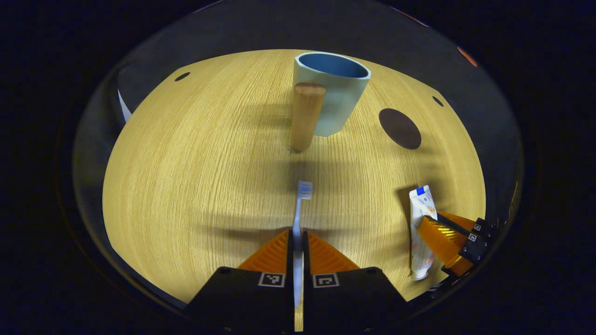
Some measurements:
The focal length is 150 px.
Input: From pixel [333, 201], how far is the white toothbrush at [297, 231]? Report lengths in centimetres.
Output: 5.8 centimetres
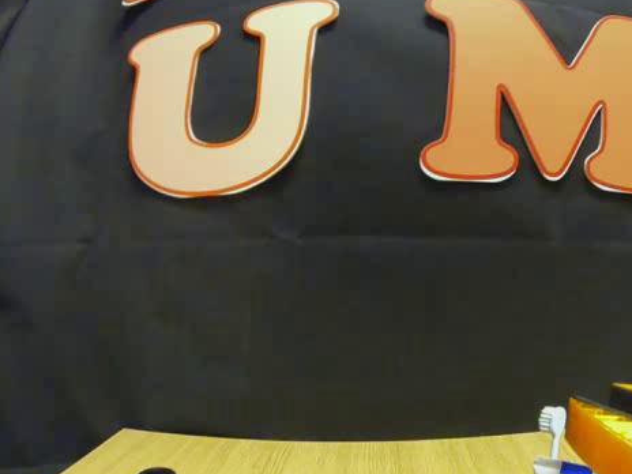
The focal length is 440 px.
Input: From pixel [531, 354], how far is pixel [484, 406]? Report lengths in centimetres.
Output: 10.9 centimetres
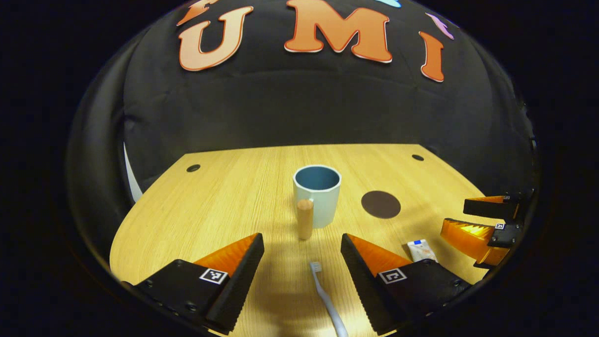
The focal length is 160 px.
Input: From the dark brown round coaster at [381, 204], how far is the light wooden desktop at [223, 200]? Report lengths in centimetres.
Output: 36.5 centimetres
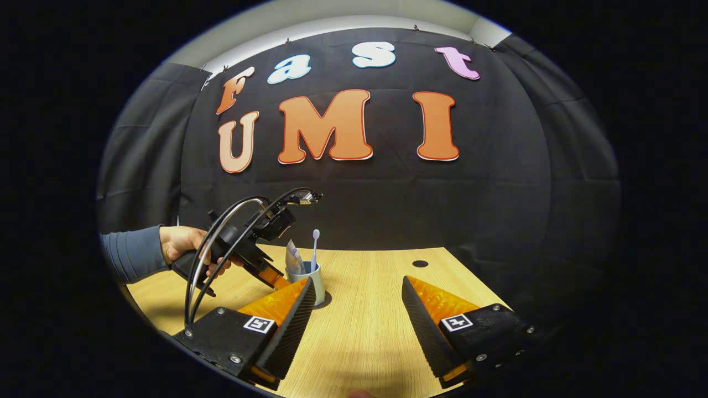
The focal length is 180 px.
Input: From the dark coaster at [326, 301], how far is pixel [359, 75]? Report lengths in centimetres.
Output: 89.8 centimetres
